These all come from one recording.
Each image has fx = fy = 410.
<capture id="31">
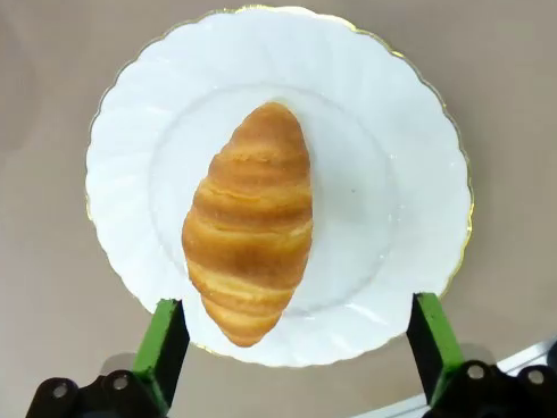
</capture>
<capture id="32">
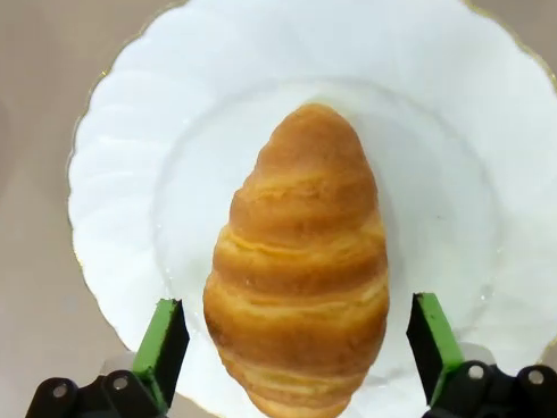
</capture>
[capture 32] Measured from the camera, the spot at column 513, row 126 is 11.9 centimeters away.
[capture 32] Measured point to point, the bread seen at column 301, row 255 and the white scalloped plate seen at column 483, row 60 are 8.4 centimeters apart.
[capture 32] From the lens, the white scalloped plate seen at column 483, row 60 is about 11.2 centimeters away.
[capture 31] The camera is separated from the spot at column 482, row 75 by 18.2 centimeters.
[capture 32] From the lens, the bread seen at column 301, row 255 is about 12.5 centimeters away.
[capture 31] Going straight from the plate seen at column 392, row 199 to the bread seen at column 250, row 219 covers 7.6 centimeters.
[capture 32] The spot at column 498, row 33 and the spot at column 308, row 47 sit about 6.2 centimeters from each other.
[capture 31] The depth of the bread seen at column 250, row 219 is 19.2 centimeters.
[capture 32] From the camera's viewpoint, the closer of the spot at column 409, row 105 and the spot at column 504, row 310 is the spot at column 409, row 105.
